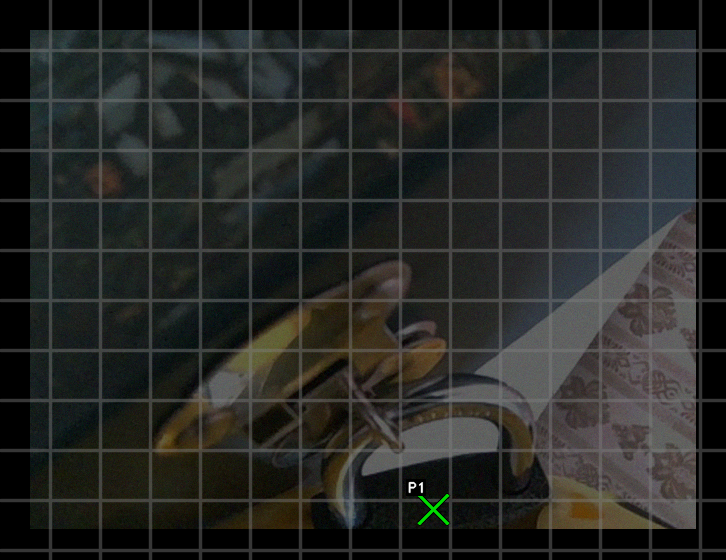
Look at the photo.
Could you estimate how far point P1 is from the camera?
roughly 79 mm

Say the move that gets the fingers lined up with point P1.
1 mm to the right / 12 mm up

